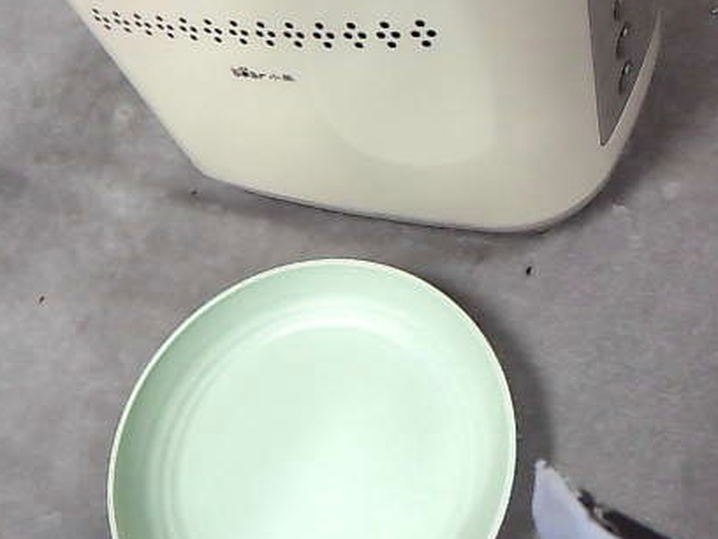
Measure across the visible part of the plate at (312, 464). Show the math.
True span ≈ 19.7 cm
Opposite edges: (109, 470), (514, 470)
Span in pixels = 514 - 109 = 405 px
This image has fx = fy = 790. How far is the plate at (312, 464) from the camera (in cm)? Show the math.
Distance from the camera = focal length * true span / span in pixels = 790 * 19.7 / 405 = 38.4 cm
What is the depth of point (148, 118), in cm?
55.3
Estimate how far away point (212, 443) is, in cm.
41.2
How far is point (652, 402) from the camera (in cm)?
33.9
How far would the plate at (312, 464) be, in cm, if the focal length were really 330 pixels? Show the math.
Distance from the camera = focal length * true span / span in pixels = 330 * 19.7 / 405 = 16.1 cm
